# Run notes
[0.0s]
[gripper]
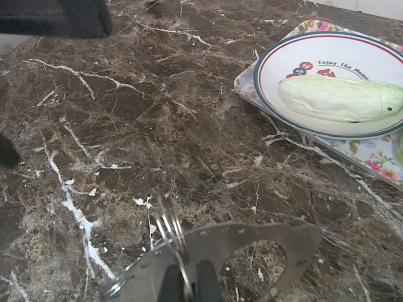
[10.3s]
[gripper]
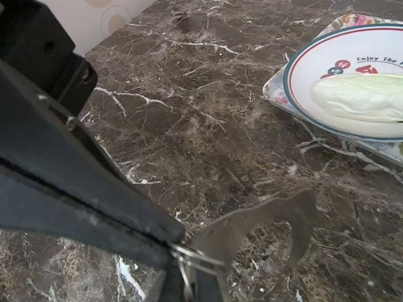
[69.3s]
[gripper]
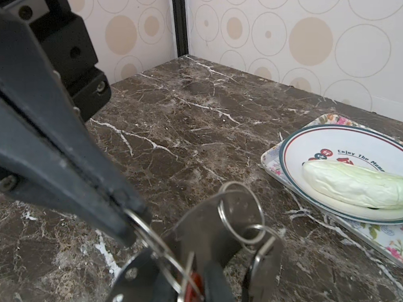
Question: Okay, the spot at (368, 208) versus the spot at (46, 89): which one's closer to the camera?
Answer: Looks like the spot at (46, 89).

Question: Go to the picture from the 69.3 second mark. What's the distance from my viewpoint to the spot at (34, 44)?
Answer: Roughly 8.7cm.

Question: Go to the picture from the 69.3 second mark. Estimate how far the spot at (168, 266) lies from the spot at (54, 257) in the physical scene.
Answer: Roughly 32.6cm in a straight line.

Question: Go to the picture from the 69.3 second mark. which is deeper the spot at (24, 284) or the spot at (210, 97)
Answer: The spot at (210, 97) lies farther out.

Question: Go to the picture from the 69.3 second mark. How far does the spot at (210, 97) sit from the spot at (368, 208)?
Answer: The distance is about 39.9cm.

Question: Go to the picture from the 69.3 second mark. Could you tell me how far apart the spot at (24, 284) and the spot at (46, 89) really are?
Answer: Approximately 32.9cm.

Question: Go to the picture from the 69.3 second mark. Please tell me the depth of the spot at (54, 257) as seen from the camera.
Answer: The camera is 34.4cm from the spot at (54, 257).

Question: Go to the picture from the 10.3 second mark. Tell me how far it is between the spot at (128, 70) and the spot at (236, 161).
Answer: ~32.7cm

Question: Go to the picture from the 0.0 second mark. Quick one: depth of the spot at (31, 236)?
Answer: It's 30.4cm away.

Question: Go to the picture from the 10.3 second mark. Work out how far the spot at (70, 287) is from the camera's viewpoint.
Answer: I'd say 29.5cm.

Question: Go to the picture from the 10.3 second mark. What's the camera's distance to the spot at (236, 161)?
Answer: The camera is 33.3cm from the spot at (236, 161).

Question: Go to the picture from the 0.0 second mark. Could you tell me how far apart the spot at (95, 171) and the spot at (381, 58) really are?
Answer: That's roughly 41.0cm.

